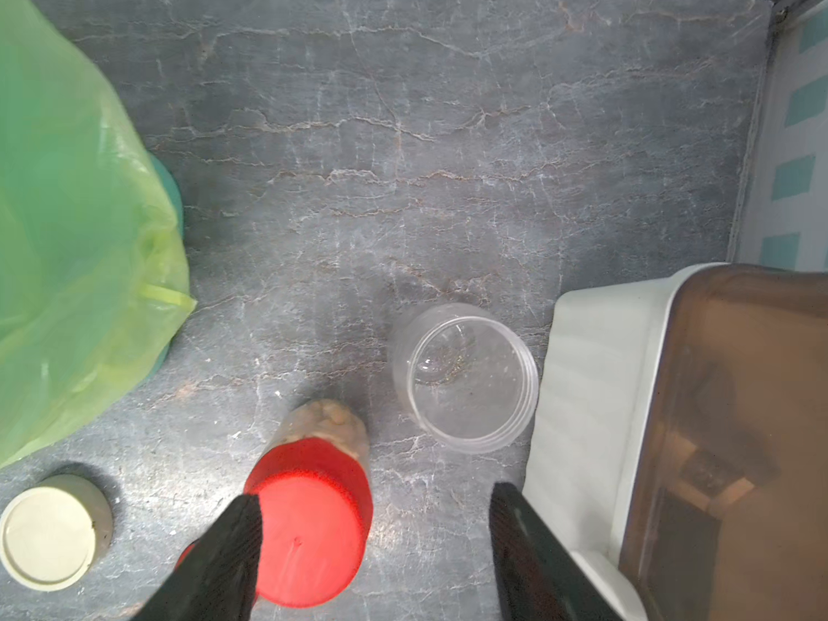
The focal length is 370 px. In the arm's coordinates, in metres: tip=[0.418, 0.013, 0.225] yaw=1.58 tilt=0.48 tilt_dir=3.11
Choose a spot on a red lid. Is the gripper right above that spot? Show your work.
Red lid: pixel (307, 481)
Going straight down, the gripper lands at: (363, 384)
Error right in the image: about -0.028 m
Error up in the image: about -0.024 m
Image right, in the arm's axes = (cos(yaw), sin(yaw)) = (cos(1.58), sin(1.58)) = (-0.009, 1.000)
Image up, in the arm's axes = (-sin(yaw), cos(yaw)) = (-1.000, -0.009)
Move = error right * image right + error up * image up = -0.028 * (-0.009, 1.000) + (-0.024) * (-1.000, -0.009) = (0.024, -0.028) m
New position = tip + move = (0.418, 0.013) + (0.024, -0.028) = (0.442, -0.015) m
Length of the move = sqrt(0.024^2 + (-0.028)^2) = 0.037 m
Lined up (within 0.02 m)? 0.037 >= 0.02, so no
